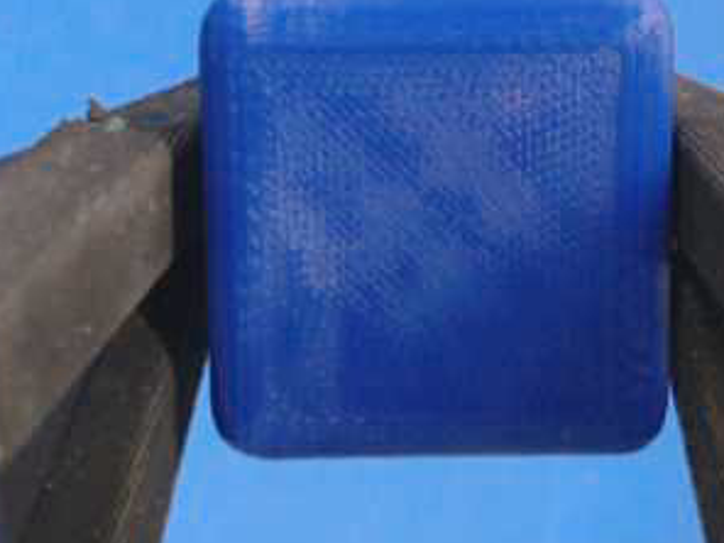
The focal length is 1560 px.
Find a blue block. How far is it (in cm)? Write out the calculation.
Location: (439, 194)
Opposite edges: (206, 202), (670, 195)
Size in the image = √((670 − 206)² + (202 − 195)²) = 464 px
Actual size ≈ 3.7 cm
Distance = focal length × actual size / size in the image = 1560 × 3.7 / 464 = 12.4 cm
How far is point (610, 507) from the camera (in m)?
0.310
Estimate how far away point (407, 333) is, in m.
0.125
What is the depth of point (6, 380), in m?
0.095
